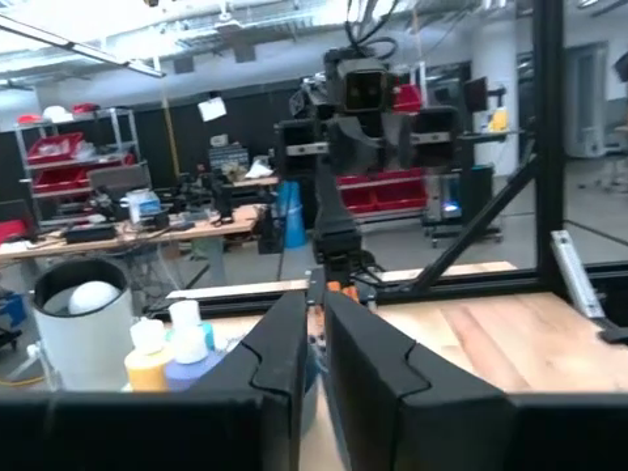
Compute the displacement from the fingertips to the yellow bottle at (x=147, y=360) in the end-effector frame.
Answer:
0.127 meters to the left, 0.176 meters down and 0.221 meters forward from the fingertips.
